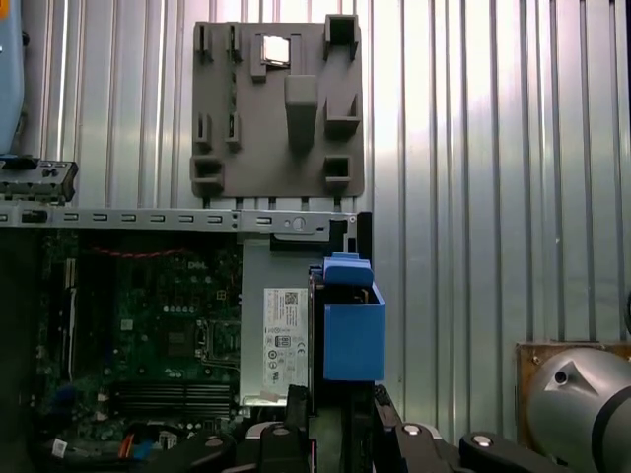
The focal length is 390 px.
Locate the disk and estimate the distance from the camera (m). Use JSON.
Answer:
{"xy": [352, 331], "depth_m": 0.123}

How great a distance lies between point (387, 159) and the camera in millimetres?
480

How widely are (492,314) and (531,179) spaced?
17.5 cm

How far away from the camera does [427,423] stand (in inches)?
18.32

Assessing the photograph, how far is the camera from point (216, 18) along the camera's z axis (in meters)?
0.482

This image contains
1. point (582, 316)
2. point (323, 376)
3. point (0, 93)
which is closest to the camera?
point (323, 376)

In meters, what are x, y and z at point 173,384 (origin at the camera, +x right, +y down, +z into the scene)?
(-0.161, 0.163, 0.438)

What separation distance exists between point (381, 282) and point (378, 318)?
0.353m

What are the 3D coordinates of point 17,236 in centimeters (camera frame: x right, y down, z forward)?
(-31.4, -0.5, 40.5)

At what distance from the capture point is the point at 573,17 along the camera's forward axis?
1.635 ft

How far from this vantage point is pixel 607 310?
0.477 meters

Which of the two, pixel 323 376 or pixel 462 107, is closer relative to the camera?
pixel 323 376

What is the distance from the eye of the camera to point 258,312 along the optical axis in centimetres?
31.0

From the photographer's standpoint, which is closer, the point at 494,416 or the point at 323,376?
the point at 323,376

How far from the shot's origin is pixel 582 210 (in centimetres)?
48.2

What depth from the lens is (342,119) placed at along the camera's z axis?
17.07 inches

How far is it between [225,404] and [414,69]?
0.462m

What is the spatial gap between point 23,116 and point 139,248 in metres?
0.302
